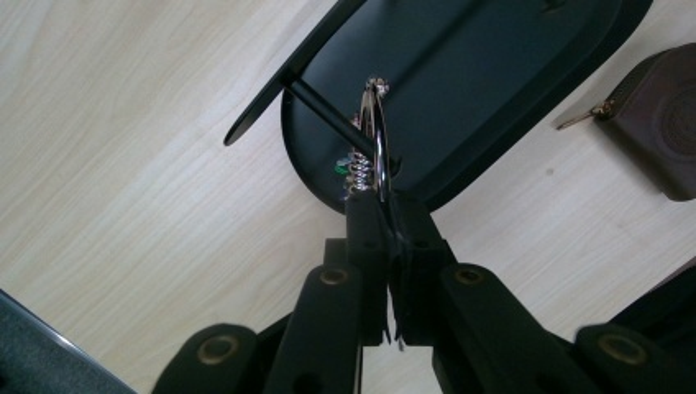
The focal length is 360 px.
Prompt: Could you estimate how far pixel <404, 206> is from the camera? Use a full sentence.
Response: From the lens, pixel <404, 206> is about 0.103 meters away.

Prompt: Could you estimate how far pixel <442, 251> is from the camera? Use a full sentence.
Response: From the lens, pixel <442, 251> is about 0.079 meters away.

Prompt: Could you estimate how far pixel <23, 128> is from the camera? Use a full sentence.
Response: From the lens, pixel <23, 128> is about 0.271 meters away.

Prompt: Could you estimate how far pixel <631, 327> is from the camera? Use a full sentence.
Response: From the lens, pixel <631, 327> is about 0.372 meters away.

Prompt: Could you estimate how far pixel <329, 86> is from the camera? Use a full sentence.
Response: From the lens, pixel <329, 86> is about 0.270 meters away.

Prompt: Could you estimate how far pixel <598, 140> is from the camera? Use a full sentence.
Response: From the lens, pixel <598, 140> is about 0.287 meters away.

